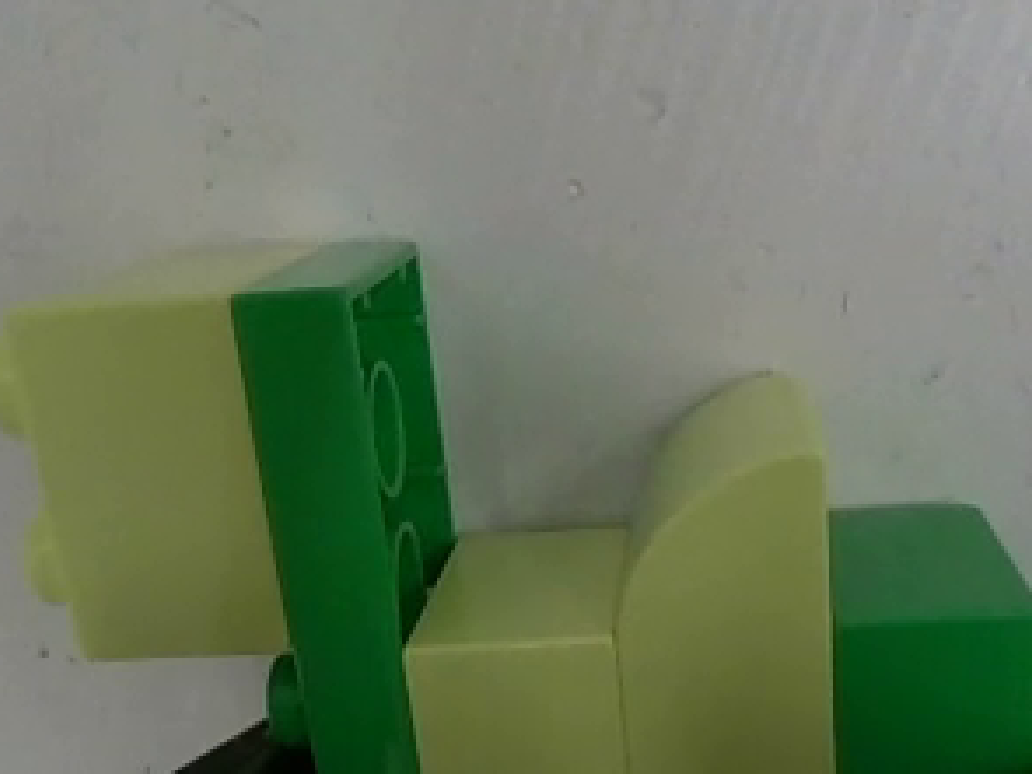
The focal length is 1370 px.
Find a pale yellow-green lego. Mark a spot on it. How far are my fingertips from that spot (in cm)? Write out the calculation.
Where the fingertips would meet: pixel (666, 743), depth ≈ 14.9 cm
Pale yellow-green lego: pixel (512, 653), depth ≈ 12.2 cm
Ahead = object depth - fingertip depth = 12.2 - 14.9 = -2.7 cm
Right of the fingertips ≈ -1.3 cm
Down from the fingertips ≈ -1.1 cm
Total distance = √(ahead² + right² + down²) = √((-2.7)² + (-1.3)² + (-1.1)²) = 3.2 cm
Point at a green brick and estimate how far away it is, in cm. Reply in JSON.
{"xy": [939, 625], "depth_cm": 12.3}
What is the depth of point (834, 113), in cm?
13.7
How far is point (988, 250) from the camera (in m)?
0.142
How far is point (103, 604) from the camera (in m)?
0.124
